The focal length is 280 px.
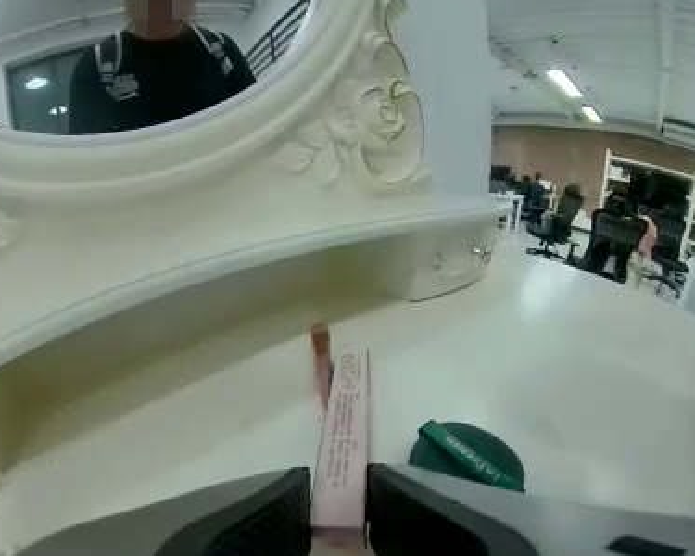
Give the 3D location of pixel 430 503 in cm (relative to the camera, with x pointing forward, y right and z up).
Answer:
(6.5, 2.6, -6.5)

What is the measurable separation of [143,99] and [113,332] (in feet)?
0.709

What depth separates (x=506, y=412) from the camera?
149mm

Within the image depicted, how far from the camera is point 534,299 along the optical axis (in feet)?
0.970

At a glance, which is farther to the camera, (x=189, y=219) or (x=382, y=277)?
(x=382, y=277)

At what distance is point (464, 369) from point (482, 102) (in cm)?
58.6

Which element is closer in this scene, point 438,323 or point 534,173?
point 438,323

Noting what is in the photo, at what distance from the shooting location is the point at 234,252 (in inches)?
6.39

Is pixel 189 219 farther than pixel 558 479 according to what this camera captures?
Yes

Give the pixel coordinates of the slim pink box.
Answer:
(340, 432)

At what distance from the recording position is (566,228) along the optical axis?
2.900m

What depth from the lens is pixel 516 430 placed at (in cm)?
13.5

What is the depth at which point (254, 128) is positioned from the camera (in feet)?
0.794

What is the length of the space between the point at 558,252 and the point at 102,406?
3.908 metres

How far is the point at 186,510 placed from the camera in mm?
56

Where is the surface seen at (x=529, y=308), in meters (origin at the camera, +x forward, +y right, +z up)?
(0.276, 0.195, -0.027)

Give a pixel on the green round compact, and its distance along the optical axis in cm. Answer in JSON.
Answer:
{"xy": [467, 453], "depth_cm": 11.1}

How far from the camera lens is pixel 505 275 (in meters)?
0.363

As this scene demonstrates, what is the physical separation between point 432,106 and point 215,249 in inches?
15.52
